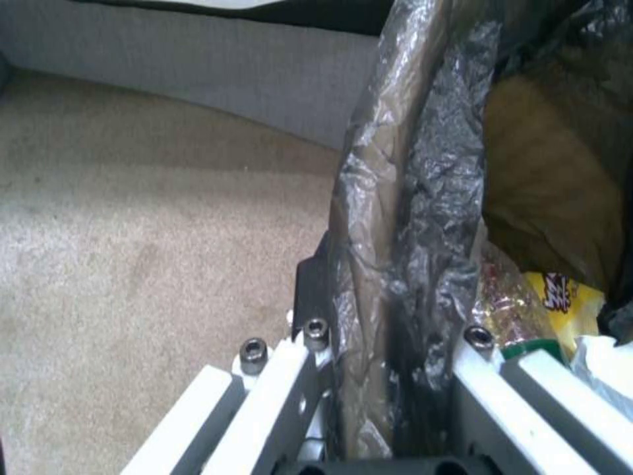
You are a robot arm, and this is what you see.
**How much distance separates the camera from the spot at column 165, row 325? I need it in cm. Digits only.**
43

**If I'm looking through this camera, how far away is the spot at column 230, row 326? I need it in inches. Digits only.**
18

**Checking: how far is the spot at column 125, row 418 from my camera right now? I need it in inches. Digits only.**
15

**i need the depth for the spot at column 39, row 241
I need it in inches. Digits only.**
18

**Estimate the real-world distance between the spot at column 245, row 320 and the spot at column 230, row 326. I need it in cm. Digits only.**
2

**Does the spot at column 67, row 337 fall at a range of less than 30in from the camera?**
Yes

